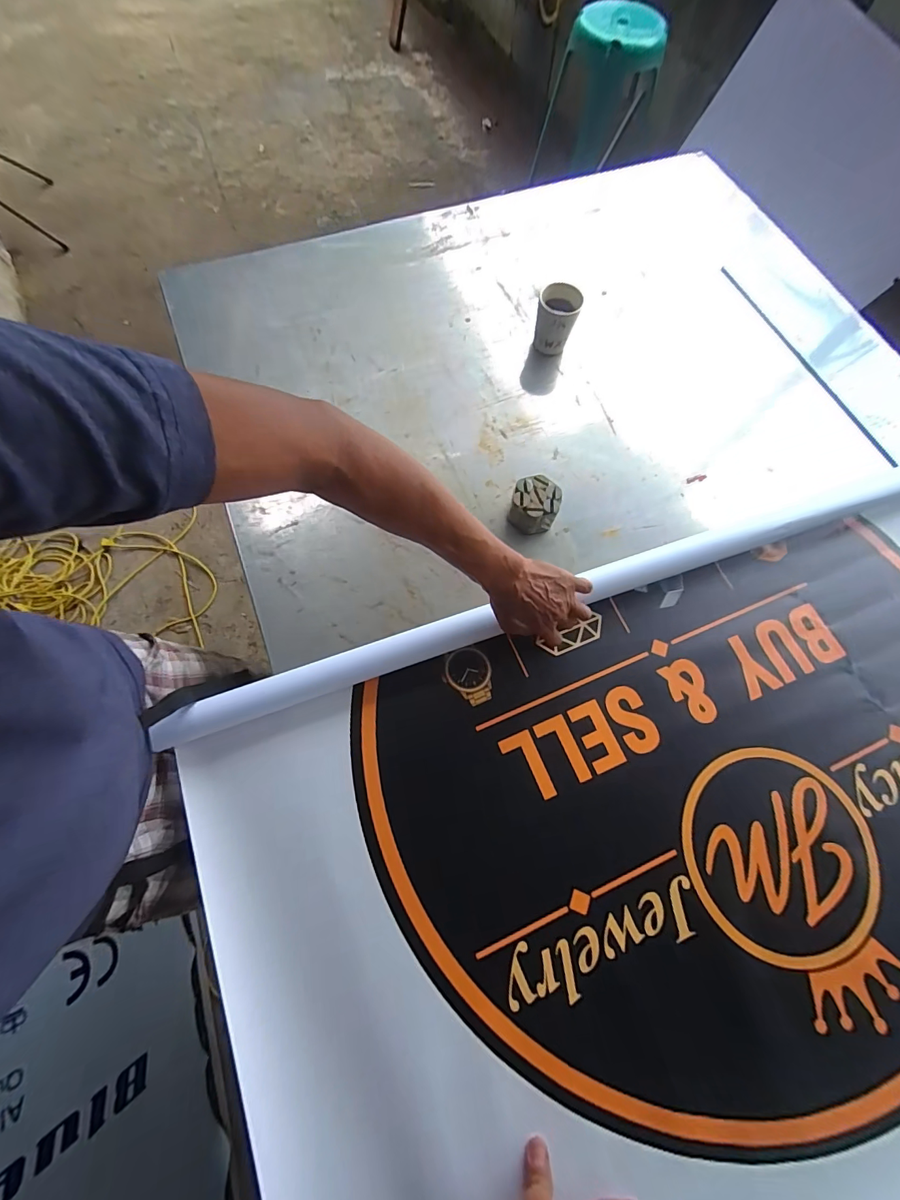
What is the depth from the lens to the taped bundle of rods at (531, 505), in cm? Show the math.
Edges: (534, 475), (534, 536)
Real size across the view ≈ 9.2 cm
Size in the image = 536 − 475 = 61 px
Focal length ≈ 430 px
Depth = focal length × real size ÷ size in the image = 430 × 9.2 ÷ 61 = 64.9 cm
